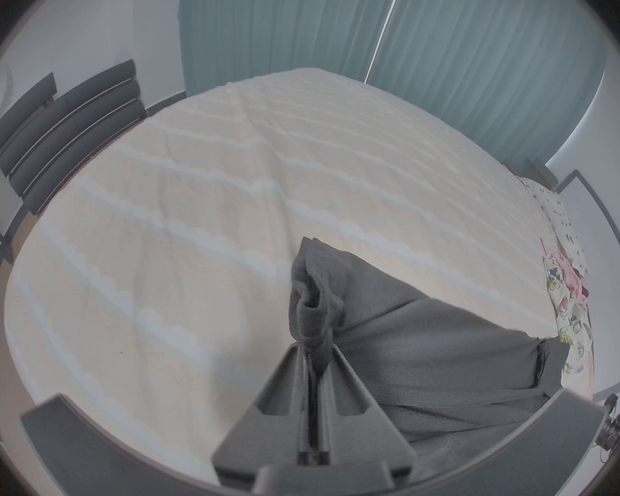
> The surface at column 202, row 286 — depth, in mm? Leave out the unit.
120
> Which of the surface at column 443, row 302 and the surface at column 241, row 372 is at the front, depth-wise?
surface at column 241, row 372
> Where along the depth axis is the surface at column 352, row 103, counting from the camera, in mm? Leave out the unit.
426
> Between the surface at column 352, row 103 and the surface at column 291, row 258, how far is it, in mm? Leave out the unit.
518
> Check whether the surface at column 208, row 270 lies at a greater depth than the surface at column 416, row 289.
No
